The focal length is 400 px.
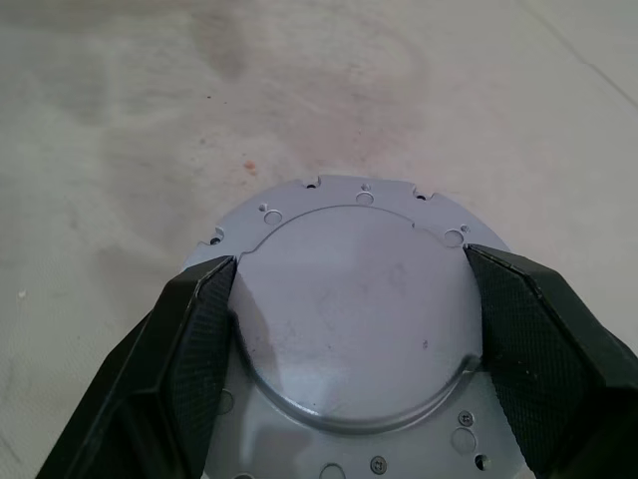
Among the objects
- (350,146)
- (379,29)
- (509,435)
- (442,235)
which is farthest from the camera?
(379,29)

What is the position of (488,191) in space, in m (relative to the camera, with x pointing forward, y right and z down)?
(0.171, 0.077, -0.021)

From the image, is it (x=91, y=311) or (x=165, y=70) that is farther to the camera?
(x=165, y=70)

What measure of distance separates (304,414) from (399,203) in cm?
6.4

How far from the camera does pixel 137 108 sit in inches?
7.04

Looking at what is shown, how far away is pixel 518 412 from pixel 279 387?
4.6 cm

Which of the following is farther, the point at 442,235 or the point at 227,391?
the point at 442,235

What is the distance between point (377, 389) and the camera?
81 mm

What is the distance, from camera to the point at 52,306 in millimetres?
124

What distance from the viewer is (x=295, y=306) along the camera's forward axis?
9.2 centimetres

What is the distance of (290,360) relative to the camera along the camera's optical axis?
0.277 feet

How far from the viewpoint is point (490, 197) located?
6.66 inches

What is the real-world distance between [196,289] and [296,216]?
43 mm

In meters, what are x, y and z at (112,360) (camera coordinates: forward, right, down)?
(0.063, -0.033, 0.020)

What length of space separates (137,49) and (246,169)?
0.338 feet

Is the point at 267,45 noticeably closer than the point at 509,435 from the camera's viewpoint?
No

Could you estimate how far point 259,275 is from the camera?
97mm

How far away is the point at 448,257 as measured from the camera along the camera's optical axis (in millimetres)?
101

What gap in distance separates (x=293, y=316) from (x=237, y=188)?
82 mm

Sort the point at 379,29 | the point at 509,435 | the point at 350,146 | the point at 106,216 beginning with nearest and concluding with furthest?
1. the point at 509,435
2. the point at 106,216
3. the point at 350,146
4. the point at 379,29

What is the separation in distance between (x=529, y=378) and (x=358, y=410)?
0.107 ft

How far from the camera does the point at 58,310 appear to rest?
0.405ft

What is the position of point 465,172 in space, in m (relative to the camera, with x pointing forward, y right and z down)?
(0.177, 0.068, -0.031)
